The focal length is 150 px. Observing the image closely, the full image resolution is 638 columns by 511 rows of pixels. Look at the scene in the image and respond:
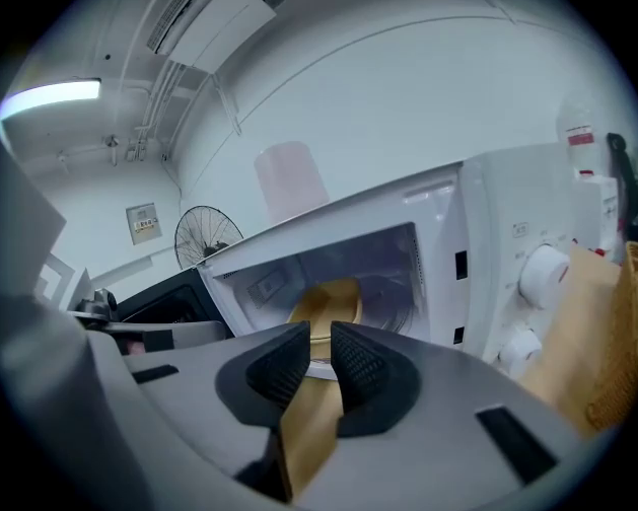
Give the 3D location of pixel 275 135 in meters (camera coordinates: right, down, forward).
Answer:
(-0.337, -0.923, 0.971)

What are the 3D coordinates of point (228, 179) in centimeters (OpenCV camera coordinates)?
(-90.4, -75.1, 130.7)

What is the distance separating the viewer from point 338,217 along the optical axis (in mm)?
115

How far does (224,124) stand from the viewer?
3.862ft

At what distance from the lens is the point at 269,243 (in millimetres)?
148

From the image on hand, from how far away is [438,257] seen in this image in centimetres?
9.9

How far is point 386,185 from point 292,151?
0.440ft

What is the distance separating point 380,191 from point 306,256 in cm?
36.7

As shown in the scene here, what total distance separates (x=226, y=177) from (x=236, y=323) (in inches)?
63.53

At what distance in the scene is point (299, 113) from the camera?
83.7 centimetres

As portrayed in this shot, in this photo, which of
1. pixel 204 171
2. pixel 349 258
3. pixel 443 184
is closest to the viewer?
pixel 443 184

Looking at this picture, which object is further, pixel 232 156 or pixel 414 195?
pixel 232 156

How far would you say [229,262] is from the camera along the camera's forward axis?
186 mm

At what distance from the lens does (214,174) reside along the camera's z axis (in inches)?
54.95

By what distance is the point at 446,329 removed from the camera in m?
0.115

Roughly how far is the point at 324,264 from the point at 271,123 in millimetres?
1256

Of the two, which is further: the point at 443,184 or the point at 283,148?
the point at 283,148

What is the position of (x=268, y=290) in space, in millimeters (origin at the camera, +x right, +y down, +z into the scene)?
(-125, 87, 364)

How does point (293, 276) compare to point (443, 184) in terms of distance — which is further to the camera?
point (293, 276)

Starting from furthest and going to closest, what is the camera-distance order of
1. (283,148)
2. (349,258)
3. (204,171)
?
1. (204,171)
2. (349,258)
3. (283,148)

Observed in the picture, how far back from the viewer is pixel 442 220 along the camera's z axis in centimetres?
8.9

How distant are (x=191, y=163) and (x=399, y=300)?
107.80 inches

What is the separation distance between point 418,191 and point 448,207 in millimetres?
25
